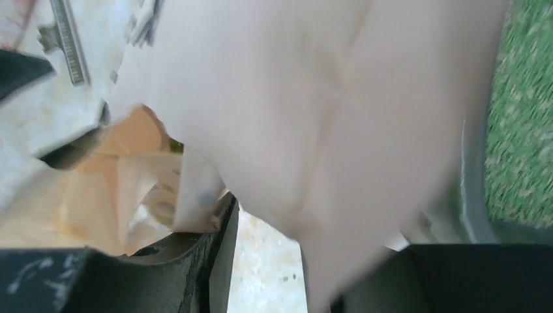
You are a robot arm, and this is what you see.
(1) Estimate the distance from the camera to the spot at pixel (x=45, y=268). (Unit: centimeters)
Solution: 3.2 centimeters
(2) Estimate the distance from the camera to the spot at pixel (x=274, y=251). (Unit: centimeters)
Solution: 27.2 centimeters
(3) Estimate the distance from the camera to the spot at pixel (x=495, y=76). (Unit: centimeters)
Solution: 20.4 centimeters
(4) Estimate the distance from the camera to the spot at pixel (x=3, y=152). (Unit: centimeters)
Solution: 42.0 centimeters
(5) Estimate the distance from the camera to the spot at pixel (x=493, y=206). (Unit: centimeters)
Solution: 20.5 centimeters
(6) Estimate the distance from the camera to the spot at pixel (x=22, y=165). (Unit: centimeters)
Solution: 40.5 centimeters
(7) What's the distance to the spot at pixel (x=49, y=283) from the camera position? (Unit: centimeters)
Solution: 3.1 centimeters
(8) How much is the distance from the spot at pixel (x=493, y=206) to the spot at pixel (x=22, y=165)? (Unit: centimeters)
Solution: 56.6 centimeters
